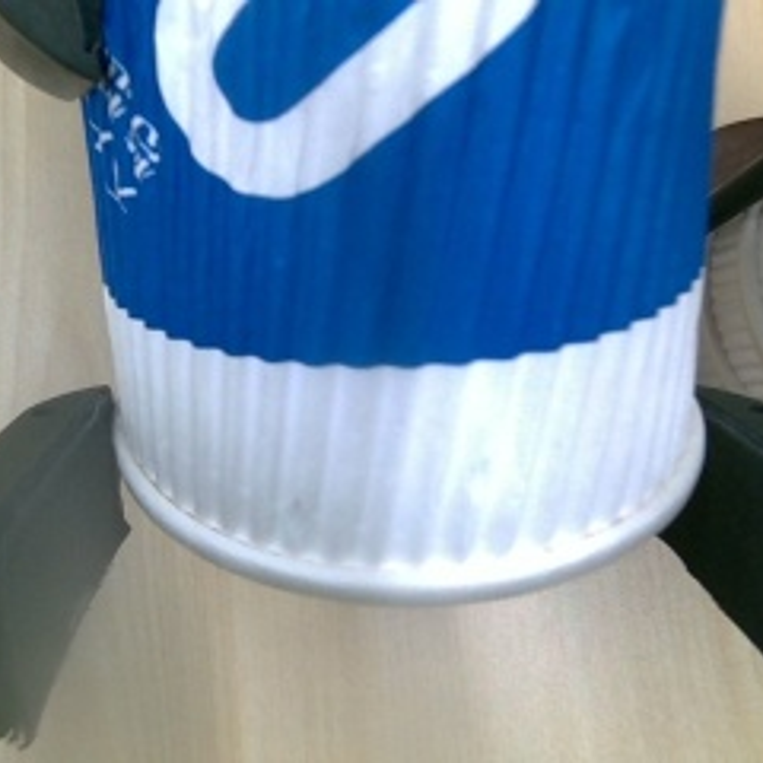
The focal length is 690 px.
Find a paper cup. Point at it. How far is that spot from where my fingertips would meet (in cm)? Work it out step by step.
Where the fingertips would meet: pixel (380, 433), depth ≈ 11.2 cm
Paper cup: pixel (398, 176), depth ≈ 5.5 cm
Forward = object depth - fingertip depth = 5.5 - 11.2 = -5.7 cm
Right of the fingertips ≈ -0.3 cm
Down from the fingertips ≈ -2.5 cm
Straight-line distance = sqrt(forward^2 + right^2 + down^2) = sqrt((-5.7)^2 + (-0.3)^2 + (-2.5)^2) = 6.2 cm
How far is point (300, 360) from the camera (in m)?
0.06
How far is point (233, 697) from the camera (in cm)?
15.8
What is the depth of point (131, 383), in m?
0.07
